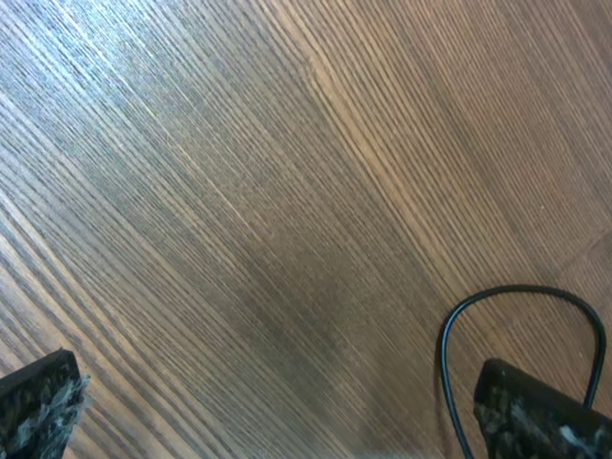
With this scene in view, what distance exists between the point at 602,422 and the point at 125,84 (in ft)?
0.560

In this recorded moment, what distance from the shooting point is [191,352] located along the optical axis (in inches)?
6.85

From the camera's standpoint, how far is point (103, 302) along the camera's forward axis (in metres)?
0.162

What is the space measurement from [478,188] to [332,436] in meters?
0.139

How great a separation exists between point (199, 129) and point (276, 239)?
0.183 feet

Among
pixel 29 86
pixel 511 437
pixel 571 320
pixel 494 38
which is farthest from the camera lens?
pixel 571 320

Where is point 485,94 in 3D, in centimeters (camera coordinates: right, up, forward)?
(8.6, 6.5, 20.2)

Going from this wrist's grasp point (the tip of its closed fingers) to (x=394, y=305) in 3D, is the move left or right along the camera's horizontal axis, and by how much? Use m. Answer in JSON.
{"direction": "right", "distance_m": 0.048}

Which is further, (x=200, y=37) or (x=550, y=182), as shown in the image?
(x=550, y=182)

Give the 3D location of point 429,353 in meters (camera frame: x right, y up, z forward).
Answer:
(0.061, -0.062, 0.208)

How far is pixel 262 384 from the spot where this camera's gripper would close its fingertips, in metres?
0.097

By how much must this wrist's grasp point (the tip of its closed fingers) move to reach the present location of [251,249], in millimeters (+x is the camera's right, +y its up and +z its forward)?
(-17, 26, 82)

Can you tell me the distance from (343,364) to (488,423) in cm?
10.7

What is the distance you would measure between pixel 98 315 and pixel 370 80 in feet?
0.499

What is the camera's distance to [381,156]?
0.190m

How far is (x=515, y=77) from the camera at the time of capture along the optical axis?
206 mm

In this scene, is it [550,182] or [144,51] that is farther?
[550,182]

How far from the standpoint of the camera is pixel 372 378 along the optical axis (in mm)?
200

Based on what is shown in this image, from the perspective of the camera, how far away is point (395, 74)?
18.8 cm

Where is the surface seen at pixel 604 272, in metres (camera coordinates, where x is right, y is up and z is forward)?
(0.165, -0.024, 0.236)

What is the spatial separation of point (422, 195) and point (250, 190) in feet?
0.268

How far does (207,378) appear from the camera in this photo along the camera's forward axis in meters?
0.177

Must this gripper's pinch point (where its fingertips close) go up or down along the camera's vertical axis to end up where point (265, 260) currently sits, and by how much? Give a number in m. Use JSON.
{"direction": "up", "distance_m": 0.020}

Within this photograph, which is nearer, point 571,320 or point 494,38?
point 494,38

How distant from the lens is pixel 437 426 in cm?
21.4

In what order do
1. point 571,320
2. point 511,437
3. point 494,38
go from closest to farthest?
1. point 511,437
2. point 494,38
3. point 571,320

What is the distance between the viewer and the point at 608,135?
22.6 centimetres
